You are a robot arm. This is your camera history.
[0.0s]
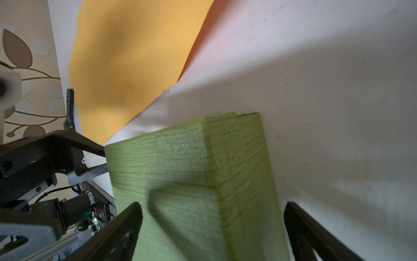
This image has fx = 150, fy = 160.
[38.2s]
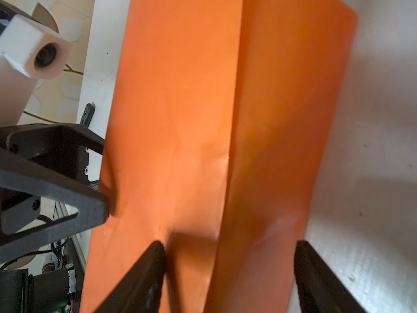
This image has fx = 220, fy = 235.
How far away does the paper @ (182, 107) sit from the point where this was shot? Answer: 8.5 centimetres
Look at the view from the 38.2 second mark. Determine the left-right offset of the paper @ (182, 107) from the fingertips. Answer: Left: 1.8 centimetres
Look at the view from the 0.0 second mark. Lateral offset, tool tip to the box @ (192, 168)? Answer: Left: 0.9 centimetres
